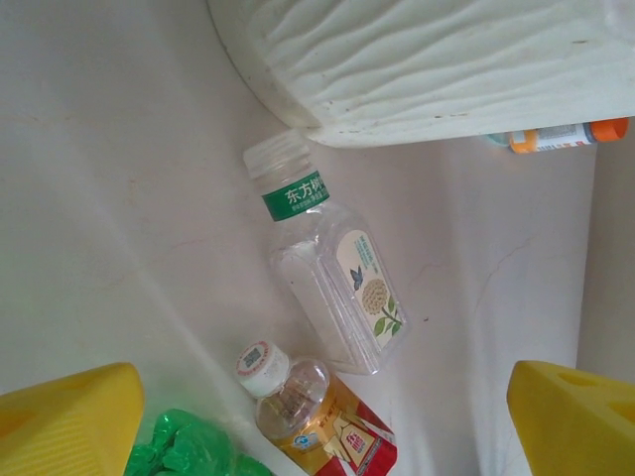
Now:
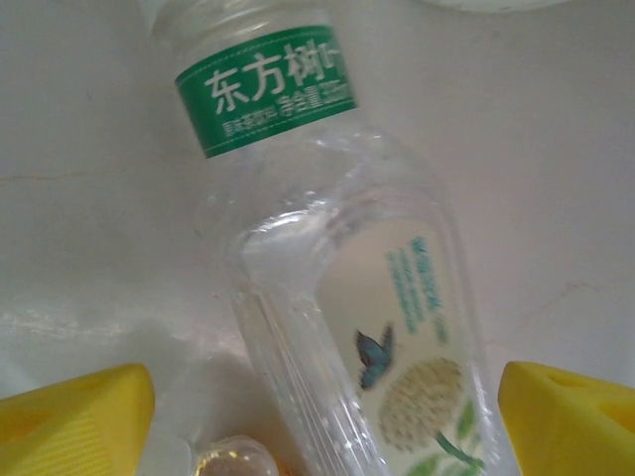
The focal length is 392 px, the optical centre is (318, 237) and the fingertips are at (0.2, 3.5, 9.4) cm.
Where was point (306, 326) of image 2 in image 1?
[334, 268]
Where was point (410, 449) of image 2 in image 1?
[374, 314]
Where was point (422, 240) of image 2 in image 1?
[363, 236]
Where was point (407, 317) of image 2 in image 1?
[364, 263]
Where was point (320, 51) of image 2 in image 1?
[318, 179]
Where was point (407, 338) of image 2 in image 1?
[365, 271]
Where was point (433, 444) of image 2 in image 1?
[381, 312]
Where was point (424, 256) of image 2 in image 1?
[364, 242]
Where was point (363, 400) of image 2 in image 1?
[356, 294]
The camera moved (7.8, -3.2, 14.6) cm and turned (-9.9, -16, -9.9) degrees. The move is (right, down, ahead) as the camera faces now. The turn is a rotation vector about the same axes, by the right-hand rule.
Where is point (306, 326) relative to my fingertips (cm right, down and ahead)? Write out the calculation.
Same point in image 1: (334, 268)
Lens distortion: small
Without the rotation = (334, 268) rotated by (9.9, 16, 9.9) degrees = (448, 212)
Shift in x = 448 − 306 = 142 px
Pixels from centre = 448 − 318 = 130 px
Depth = (focal length × move right − pixels from centre × move ahead) ÷ shift = (392 × 7.8 − 130 × 14.6) ÷ 142 = (3057.6 − 1898) ÷ 142 = 1159.6 ÷ 142 = 8.2 cm
Right of the camera = (x − centre x) × depth ÷ focal length = (306 − 318) × 8.2 ÷ 392 = -0.3 cm
Down from the camera = (y − centre y) × depth ÷ focal length = (326 − 237) × 8.2 ÷ 392 = 1.9 cm
Offset = (right, down, depth) − fingertips = (-0.3, 1.9, 8.2) − (0.2, 3.5, 9.4) = (-0.5, -1.6, -1.2) cm
Would closing now pinch that exact spot? no
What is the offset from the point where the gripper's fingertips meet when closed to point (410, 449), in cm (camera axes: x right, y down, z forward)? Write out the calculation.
Same point in image 1: (374, 314)
Lens distortion: small
Without the rotation = (374, 314) rotated by (9.9, 16, 9.9) degrees = (481, 267)
Shift in y = 267 − 449 = -182 px
Pixels from centre = 267 − 237 = 30 px
Depth = (focal length × move down − pixels from centre × move ahead) ÷ shift = (392 × (-3.2) − 30 × 14.6) ÷ (-182) = (-1254.4 − 438) ÷ (-182) = -1692.4 ÷ (-182) = 9.3 cm
Right of the camera = (x − centre x) × depth ÷ focal length = (410 − 318) × 9.3 ÷ 392 = 2.2 cm
Down from the camera = (y − centre y) × depth ÷ focal length = (449 − 237) × 9.3 ÷ 392 = 5.0 cm
Offset = (right, down, depth) − fingertips = (2.2, 5.0, 9.3) − (0.2, 3.5, 9.4) = (2.0, 1.5, -0.1) cm
Would closing now pinch that exact spot? maybe
